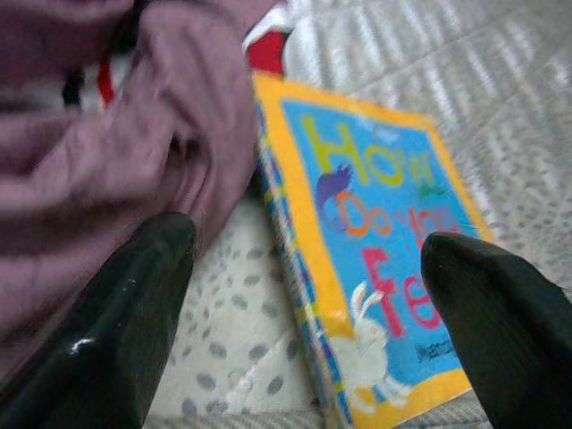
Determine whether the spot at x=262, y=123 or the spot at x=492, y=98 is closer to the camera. spot at x=262, y=123
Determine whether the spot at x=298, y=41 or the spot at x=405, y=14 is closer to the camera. spot at x=298, y=41
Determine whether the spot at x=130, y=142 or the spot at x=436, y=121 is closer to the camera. spot at x=130, y=142
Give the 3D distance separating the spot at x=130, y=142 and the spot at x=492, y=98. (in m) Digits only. 0.368
